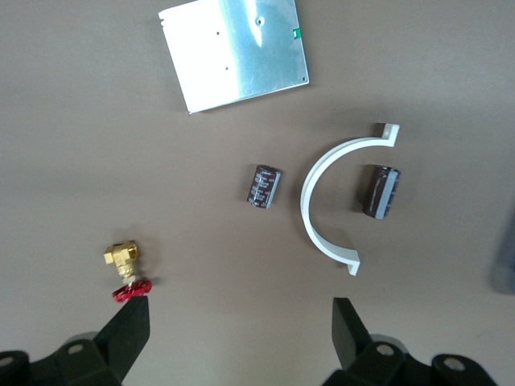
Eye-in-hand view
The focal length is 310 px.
Reading the image from its top edge downward, does the capacitor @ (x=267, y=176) come after the white arc bracket? No
Which sideways direction, left or right, would bring the gripper nearer to the white arc bracket as the camera sees it? Right
